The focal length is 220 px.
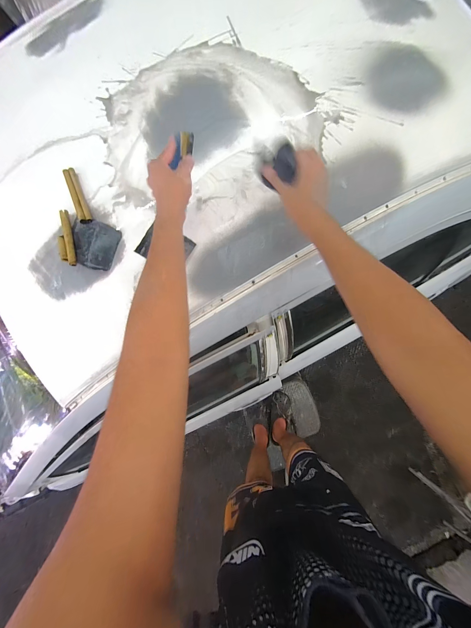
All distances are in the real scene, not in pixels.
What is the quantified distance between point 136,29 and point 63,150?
34.8cm

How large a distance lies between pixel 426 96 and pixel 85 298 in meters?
0.899

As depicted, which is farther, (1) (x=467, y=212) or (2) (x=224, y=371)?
(2) (x=224, y=371)

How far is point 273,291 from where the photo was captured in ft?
1.686

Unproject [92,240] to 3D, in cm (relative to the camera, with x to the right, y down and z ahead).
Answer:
(-34.1, -17.5, 53.0)

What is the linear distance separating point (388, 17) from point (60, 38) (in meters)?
0.822

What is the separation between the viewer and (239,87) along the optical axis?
0.513 m

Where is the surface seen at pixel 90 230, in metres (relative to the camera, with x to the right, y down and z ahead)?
(-0.345, -0.200, 0.530)

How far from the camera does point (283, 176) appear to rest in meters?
0.381

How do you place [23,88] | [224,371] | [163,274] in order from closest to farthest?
1. [163,274]
2. [23,88]
3. [224,371]

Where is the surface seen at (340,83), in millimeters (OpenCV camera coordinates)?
(237, -523, 502)

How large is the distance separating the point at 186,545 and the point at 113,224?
219.1 cm

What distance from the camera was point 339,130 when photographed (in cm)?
49.7

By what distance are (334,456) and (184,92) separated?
7.179 feet

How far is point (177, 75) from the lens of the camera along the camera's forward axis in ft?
1.735

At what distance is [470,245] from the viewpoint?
0.797 metres

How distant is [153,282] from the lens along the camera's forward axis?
291 millimetres

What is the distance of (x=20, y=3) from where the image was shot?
1435 millimetres

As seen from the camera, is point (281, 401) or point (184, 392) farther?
point (281, 401)

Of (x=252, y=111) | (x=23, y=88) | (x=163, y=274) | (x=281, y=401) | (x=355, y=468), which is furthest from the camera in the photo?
(x=355, y=468)

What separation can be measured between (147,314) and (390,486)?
2037mm

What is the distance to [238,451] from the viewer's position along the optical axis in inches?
67.60

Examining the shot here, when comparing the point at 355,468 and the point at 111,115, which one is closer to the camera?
the point at 111,115
